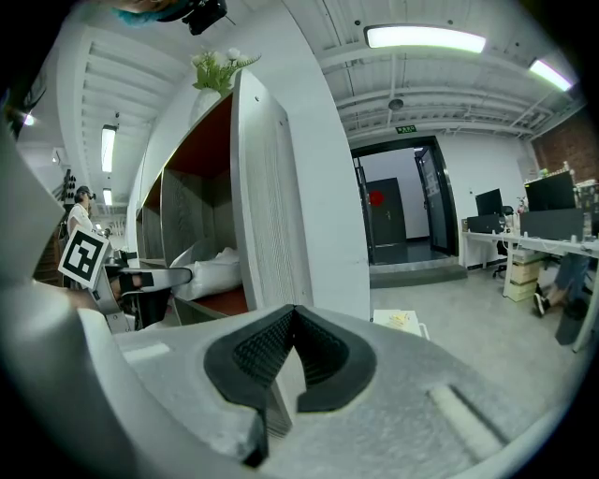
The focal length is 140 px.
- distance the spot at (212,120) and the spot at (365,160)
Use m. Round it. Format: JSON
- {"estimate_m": 3.8}
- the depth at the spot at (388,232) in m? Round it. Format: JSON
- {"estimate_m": 3.2}
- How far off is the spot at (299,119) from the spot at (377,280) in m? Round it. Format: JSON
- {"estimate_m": 2.7}
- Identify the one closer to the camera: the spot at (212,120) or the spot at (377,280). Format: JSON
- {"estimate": "spot at (212,120)"}
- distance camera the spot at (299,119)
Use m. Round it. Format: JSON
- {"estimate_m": 0.2}
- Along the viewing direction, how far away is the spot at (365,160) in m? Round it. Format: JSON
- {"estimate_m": 3.0}
